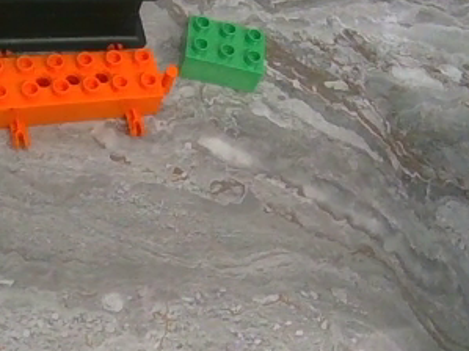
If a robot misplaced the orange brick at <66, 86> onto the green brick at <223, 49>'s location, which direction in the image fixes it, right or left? left
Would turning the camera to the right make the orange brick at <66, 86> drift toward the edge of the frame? yes
